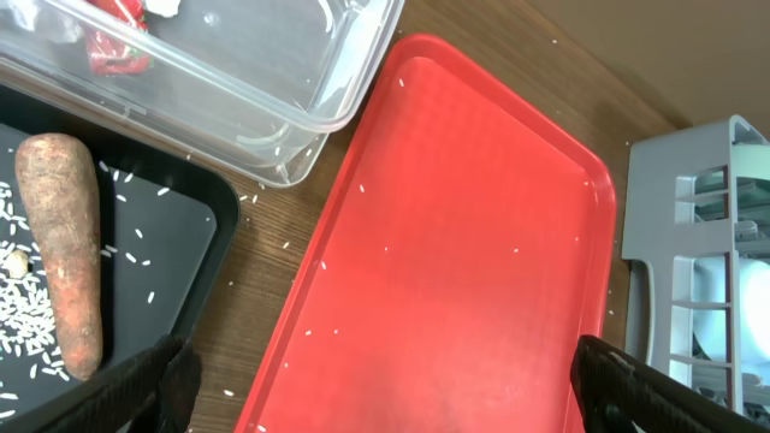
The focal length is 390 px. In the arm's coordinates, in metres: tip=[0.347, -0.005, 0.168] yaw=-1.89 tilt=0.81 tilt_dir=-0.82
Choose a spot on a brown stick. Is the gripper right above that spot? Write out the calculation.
Brown stick: pixel (66, 260)
Spot straight below the gripper: (258, 325)
Offset right in the image: about -0.102 m
Offset up in the image: about 0.035 m
Image right, in the arm's axes = (cos(yaw), sin(yaw)) = (cos(-1.89), sin(-1.89)) = (-0.314, -0.949)
Image up, in the arm's axes = (-sin(yaw), cos(yaw)) = (0.949, -0.314)
Move = offset right * image right + offset up * image up = -0.102 * (-0.314, -0.949) + 0.035 * (0.949, -0.314) = (0.065, 0.086) m
Goal = tip + move = (0.347, -0.005) + (0.065, 0.086) = (0.412, 0.081) m
Distance to move = sqrt(0.065^2 + 0.086^2) = 0.108 m
Lined up (within 0.02 m)? 0.108 >= 0.02, so no
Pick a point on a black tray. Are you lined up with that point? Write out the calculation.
Black tray: pixel (181, 229)
Spot straight below the gripper: (258, 325)
Offset right in the image: about -0.052 m
Offset up in the image: about 0.060 m
Image right, in the arm's axes = (cos(yaw), sin(yaw)) = (cos(-1.89), sin(-1.89)) = (-0.314, -0.949)
Image up, in the arm's axes = (-sin(yaw), cos(yaw)) = (0.949, -0.314)
Move = offset right * image right + offset up * image up = -0.052 * (-0.314, -0.949) + 0.060 * (0.949, -0.314) = (0.073, 0.031) m
Goal = tip + move = (0.347, -0.005) + (0.073, 0.031) = (0.420, 0.026) m
Distance to move = sqrt(0.073^2 + 0.031^2) = 0.079 m
Lined up (within 0.02 m)? 0.079 >= 0.02, so no
